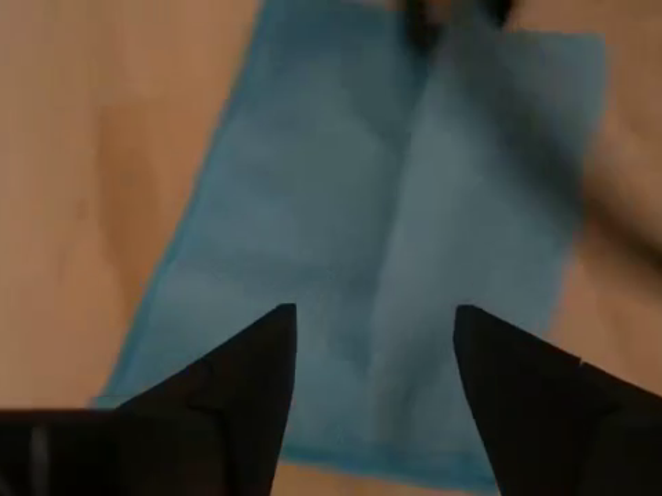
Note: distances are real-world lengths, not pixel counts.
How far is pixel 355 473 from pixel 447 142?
0.14 m

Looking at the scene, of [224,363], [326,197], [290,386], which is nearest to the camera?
[224,363]

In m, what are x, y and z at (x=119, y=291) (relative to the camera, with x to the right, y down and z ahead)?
(-0.079, 0.016, 0.169)

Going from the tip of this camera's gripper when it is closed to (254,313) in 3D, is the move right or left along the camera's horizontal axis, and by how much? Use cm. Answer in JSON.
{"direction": "left", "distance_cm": 4.2}

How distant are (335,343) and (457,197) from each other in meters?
0.08

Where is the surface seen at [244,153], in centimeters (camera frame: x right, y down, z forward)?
(-3.5, -3.9, 18.6)

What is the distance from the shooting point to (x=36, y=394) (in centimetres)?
15.8

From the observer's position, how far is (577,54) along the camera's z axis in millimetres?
203

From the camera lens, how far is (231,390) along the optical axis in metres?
0.07

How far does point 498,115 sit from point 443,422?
13.0 cm

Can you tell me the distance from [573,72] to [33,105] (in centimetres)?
23.7

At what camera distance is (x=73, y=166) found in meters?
0.18

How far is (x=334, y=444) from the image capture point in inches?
6.16

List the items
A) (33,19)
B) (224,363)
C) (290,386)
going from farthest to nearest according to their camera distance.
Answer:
1. (33,19)
2. (290,386)
3. (224,363)

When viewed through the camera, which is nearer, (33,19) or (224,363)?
(224,363)

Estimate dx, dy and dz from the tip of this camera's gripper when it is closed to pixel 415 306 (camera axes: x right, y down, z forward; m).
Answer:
(0.019, 0.002, 0.061)

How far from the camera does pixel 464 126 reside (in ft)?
0.63

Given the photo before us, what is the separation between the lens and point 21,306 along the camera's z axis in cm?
16.6

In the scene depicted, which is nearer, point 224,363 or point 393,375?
point 224,363

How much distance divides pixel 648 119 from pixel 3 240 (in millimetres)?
274

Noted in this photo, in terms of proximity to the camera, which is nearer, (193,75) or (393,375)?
(393,375)

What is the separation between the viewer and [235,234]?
17.6cm

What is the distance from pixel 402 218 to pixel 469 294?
0.04 m

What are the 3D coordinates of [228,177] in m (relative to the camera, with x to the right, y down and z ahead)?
(-0.041, -0.029, 0.183)

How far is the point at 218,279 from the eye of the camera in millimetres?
171

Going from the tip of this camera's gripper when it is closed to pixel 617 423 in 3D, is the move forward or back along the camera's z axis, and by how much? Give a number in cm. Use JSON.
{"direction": "back", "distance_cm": 5.5}

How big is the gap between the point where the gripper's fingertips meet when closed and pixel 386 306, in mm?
61
